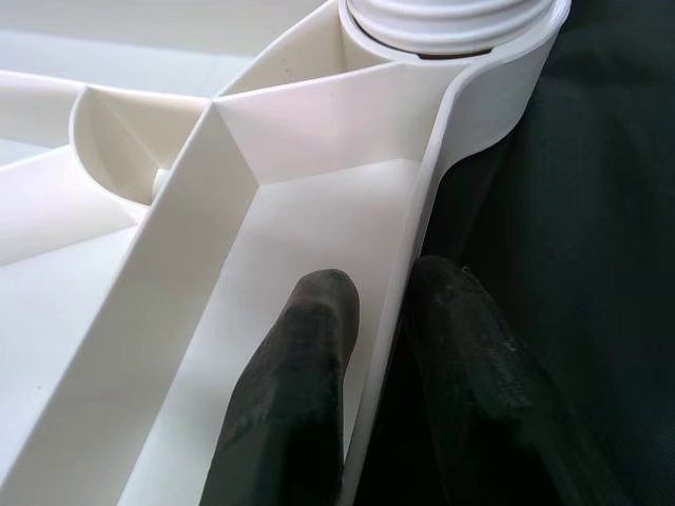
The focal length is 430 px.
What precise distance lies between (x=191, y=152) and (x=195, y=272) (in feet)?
0.12

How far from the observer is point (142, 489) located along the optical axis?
0.11 metres

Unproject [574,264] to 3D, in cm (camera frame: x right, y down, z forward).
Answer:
(6.1, 0.3, 12.0)

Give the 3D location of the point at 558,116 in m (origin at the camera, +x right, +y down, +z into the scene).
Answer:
(0.069, -0.046, 0.145)

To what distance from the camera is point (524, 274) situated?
0.396ft

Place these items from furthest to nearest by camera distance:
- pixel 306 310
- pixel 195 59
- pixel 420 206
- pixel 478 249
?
pixel 195 59, pixel 478 249, pixel 420 206, pixel 306 310

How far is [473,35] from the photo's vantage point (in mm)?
104

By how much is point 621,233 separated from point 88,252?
177mm

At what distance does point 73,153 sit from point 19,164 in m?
0.02

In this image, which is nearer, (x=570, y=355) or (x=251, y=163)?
(x=570, y=355)

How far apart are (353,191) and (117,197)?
0.254 ft

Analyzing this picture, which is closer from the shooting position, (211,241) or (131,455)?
(131,455)

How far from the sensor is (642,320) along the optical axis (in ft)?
0.36

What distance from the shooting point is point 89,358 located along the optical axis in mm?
101

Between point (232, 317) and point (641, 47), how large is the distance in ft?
0.55

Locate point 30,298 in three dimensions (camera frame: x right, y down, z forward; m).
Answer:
(-0.117, 0.016, 0.155)

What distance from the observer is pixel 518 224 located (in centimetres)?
12.9

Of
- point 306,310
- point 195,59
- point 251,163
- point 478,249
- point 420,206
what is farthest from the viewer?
point 195,59

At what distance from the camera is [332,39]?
0.14 meters

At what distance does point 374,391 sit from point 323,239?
73mm

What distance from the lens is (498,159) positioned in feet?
0.46

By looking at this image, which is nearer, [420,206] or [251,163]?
[420,206]

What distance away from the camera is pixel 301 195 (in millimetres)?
153
